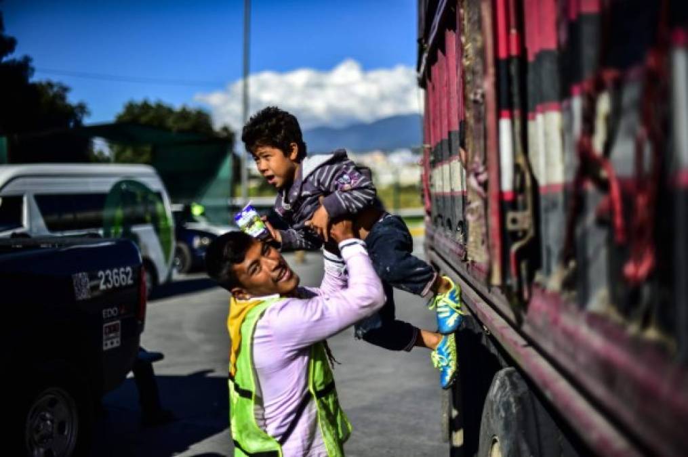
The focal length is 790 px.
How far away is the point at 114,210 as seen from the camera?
13.6 metres

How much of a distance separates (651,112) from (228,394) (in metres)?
6.51

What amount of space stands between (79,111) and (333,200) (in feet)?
96.9

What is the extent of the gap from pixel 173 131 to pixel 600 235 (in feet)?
60.3

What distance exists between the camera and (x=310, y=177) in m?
3.76

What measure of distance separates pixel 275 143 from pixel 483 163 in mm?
1566

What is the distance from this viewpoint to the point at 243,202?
28812mm

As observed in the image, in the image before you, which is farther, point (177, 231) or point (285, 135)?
point (177, 231)

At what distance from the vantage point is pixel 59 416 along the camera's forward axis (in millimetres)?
5129

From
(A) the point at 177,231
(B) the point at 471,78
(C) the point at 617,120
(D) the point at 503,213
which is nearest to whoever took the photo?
(C) the point at 617,120

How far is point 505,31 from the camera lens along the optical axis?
2322 millimetres

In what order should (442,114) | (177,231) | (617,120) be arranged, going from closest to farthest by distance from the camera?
(617,120)
(442,114)
(177,231)

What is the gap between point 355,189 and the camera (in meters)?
3.52

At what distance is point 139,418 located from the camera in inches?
272

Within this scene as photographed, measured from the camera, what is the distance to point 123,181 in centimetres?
1391

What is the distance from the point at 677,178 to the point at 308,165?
2.56m

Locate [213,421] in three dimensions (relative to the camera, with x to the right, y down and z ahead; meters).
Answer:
(-1.12, 1.65, 6.75)

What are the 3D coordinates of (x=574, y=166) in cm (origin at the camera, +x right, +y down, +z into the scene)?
(56, -15, 192)

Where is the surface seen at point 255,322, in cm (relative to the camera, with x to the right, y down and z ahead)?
(-32, 34, 284)

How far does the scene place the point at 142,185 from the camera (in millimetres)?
14305

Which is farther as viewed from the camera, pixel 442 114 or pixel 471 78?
pixel 442 114

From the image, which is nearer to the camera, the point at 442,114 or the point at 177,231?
the point at 442,114

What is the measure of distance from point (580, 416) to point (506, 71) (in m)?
1.04
